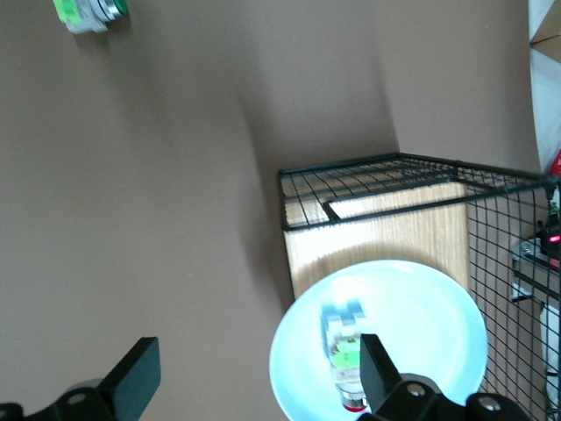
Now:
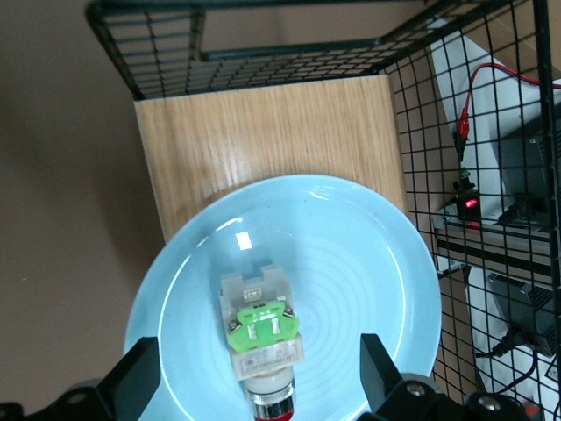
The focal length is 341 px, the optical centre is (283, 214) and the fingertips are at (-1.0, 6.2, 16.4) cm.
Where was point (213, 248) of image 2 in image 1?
[323, 299]
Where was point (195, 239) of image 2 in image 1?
[313, 295]
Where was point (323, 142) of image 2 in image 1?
[405, 228]
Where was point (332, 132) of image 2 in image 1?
[413, 222]
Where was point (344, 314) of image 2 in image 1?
[412, 344]
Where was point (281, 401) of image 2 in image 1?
[360, 399]
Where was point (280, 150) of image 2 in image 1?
[373, 234]
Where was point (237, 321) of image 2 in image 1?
[337, 349]
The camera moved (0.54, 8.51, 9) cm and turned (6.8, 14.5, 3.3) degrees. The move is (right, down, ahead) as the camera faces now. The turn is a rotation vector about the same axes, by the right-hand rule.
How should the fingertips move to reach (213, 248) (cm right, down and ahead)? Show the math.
Match in image 1: (323, 299)
Lens distortion: small
Corrected for the turn = (323, 299) rotated by (-6.8, -14.5, -3.3) degrees = (242, 344)
Shift in y = 344 - 248 = 96 px
Pixels from centre = 344 - 214 = 130 px
Depth = (focal length · move down - pixels from centre · move ahead) / shift = (341 · 8.51 - 130 · 9) / 96 = (2901.91 - 1170) / 96 = 1731.91 / 96 = 18.0 cm
Right of the camera = (x - centre x) · depth / focal length = (213 - 283) · 18.0 / 341 = -3.7 cm
Down from the camera = (y - centre y) · depth / focal length = (248 - 214) · 18.0 / 341 = 1.8 cm
Offset = (right, down, depth) - fingertips = (-3.7, 1.8, 18.0) - (-1.0, 6.2, 16.4) = (-2.7, -4.4, 1.6) cm
Would the fingertips close on that exact spot? no
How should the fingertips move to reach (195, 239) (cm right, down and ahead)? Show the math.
Match in image 1: (313, 295)
Lens distortion: small
Corrected for the turn = (313, 295) rotated by (-6.8, -14.5, -3.3) degrees = (232, 341)
Shift in y = 341 - 239 = 102 px
Pixels from centre = 341 - 214 = 127 px
Depth = (focal length · move down - pixels from centre · move ahead) / shift = (341 · 8.51 - 127 · 9) / 102 = (2901.91 - 1143) / 102 = 1758.91 / 102 = 17.2 cm
Right of the camera = (x - centre x) · depth / focal length = (195 - 283) · 17.2 / 341 = -4.4 cm
Down from the camera = (y - centre y) · depth / focal length = (239 - 214) · 17.2 / 341 = 1.3 cm
Offset = (right, down, depth) - fingertips = (-4.4, 1.3, 17.2) - (-1.0, 6.2, 16.4) = (-3.4, -4.9, 0.8) cm
Would the fingertips close on that exact spot? no
